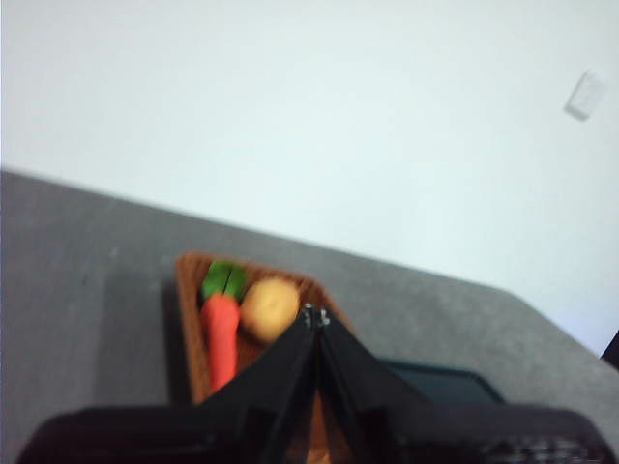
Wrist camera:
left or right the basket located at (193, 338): Left.
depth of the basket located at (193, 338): 37.0 cm.
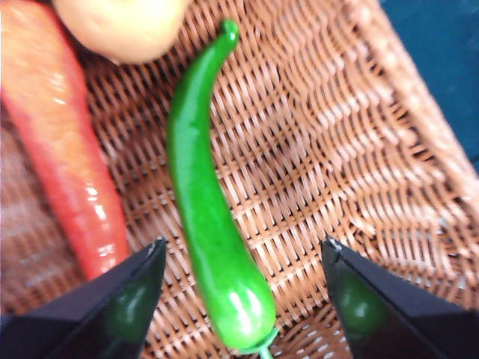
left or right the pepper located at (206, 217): Left.
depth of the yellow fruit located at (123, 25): 15.0 cm.
